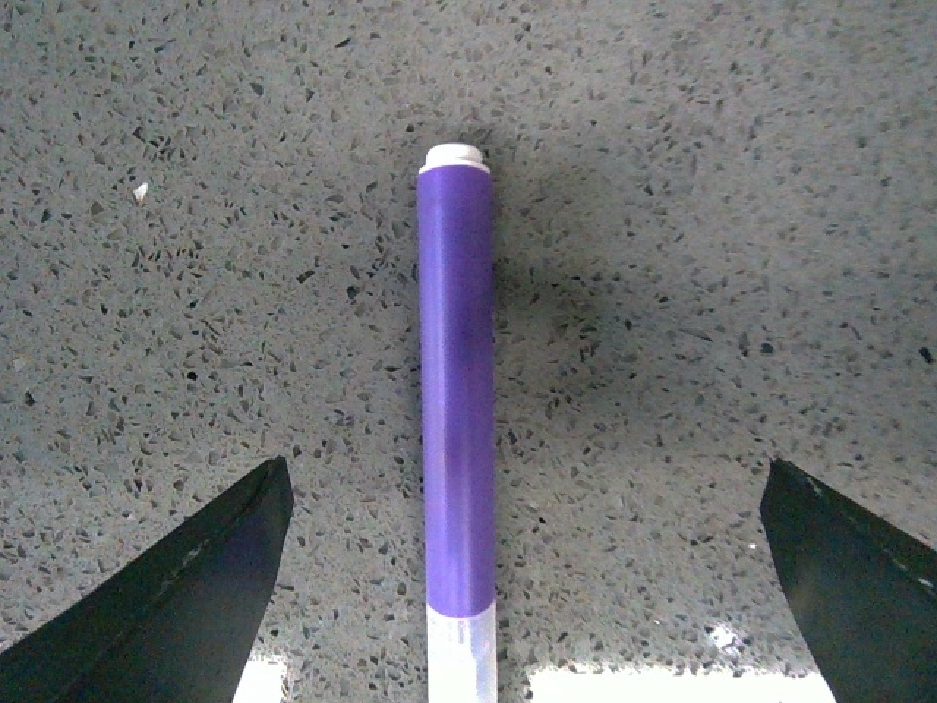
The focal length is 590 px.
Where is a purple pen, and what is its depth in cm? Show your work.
Pixel: (454, 182)
Endpoints: (423, 423), (492, 423)
Apparent span = 492 - 423 = 69 px
True span: about 1.4 cm
Depth = focal length * true span / apparent span = 590 * 1.4 / 69 = 12.0 cm
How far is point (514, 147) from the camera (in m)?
0.133
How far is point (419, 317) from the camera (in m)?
0.133
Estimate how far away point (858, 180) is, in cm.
13.5
